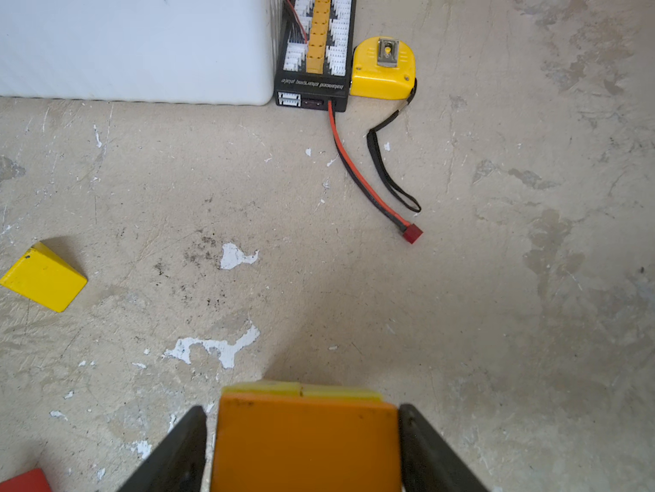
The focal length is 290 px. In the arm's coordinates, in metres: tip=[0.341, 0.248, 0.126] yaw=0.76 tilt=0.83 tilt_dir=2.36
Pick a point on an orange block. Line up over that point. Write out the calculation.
Orange block: pixel (306, 453)
Spot straight below the gripper: (297, 422)
Gap right in the image ~ 0.002 m
Gap up in the image ~ -0.007 m
Image right, in the arm's axes = (cos(yaw), sin(yaw)) = (cos(0.76), sin(0.76)) = (0.725, 0.689)
Image up, in the arm's axes = (-sin(yaw), cos(yaw)) = (-0.689, 0.725)
Move = gap right * image right + gap up * image up = 0.002 * (0.725, 0.689) + (-0.007) * (-0.689, 0.725) = (0.006, -0.004) m
New position = tip + move = (0.341, 0.248) + (0.006, -0.004) = (0.347, 0.244) m
Distance to move = sqrt(0.006**2 + (-0.004)**2) = 0.007 m
Lined up before the move (within 0.02 m)? 0.007 < 0.02, so yes
